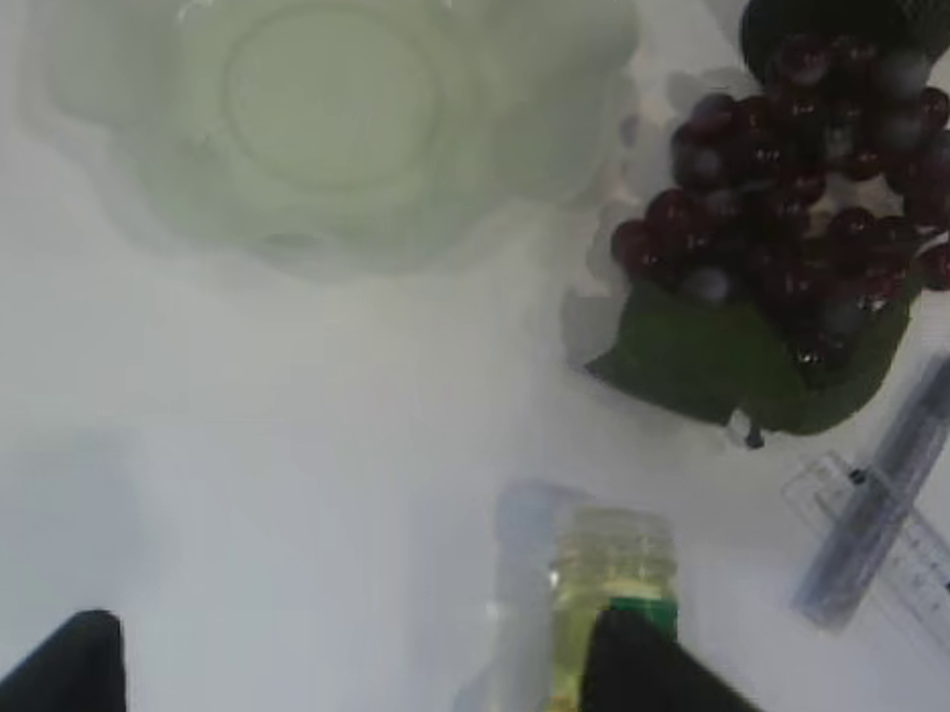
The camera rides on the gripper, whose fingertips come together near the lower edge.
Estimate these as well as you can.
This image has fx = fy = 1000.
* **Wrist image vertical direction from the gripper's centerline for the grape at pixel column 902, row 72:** up
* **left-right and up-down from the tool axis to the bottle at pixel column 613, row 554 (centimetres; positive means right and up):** (8.7, -8.7)
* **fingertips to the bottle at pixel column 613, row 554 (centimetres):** 22.4
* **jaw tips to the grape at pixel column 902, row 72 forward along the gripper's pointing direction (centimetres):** 29.4
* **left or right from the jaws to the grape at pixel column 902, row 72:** right
